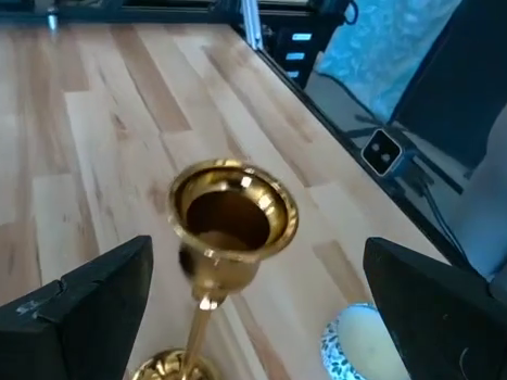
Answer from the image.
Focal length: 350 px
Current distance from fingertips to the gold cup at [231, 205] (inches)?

1.0 in

